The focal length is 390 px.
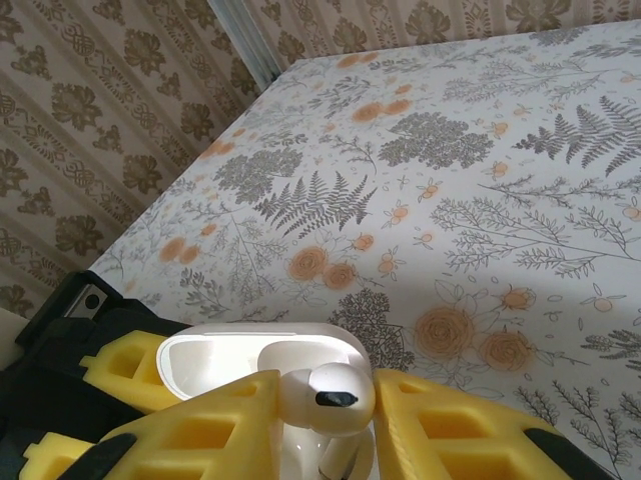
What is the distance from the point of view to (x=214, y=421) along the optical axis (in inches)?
2.80

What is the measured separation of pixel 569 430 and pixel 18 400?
248 millimetres

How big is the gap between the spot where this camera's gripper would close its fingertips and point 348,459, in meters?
0.02

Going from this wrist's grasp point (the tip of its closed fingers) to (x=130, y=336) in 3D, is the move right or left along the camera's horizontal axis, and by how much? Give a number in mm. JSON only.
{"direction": "left", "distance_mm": 65}

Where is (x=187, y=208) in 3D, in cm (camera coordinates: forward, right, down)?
(55.0, -19.1, -4.4)

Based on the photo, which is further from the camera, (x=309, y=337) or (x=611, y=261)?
(x=611, y=261)

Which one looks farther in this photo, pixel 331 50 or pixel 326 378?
pixel 331 50

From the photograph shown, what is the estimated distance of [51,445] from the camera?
0.352 feet

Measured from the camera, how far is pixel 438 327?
27.5 cm

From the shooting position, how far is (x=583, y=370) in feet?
0.72

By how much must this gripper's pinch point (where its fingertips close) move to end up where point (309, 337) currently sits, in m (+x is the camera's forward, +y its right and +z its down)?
(0.000, -0.004, -0.012)

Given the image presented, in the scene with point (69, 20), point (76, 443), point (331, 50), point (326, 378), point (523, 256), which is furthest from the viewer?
point (331, 50)

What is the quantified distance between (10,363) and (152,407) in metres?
0.06

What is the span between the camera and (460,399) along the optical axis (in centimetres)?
7.4

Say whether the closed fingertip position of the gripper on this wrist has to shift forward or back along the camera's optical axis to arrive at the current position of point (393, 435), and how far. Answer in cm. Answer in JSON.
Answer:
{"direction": "back", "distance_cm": 2.4}

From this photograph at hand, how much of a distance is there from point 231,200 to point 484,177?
0.31 metres

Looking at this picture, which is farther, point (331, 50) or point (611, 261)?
point (331, 50)

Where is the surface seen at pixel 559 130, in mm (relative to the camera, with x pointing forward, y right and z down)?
(344, 209, -97)

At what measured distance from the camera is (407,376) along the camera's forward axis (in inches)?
3.36

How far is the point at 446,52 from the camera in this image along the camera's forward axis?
0.52 m

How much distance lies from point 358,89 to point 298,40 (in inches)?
8.93

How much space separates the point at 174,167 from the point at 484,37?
54.0cm

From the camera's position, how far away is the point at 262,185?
50.1 centimetres

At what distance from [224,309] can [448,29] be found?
0.47 meters

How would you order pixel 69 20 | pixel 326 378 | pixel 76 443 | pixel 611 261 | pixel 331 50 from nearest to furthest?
pixel 326 378 → pixel 76 443 → pixel 611 261 → pixel 69 20 → pixel 331 50

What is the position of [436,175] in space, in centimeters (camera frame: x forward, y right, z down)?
(37.6, 10.8, -6.2)

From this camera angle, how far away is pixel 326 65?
664mm
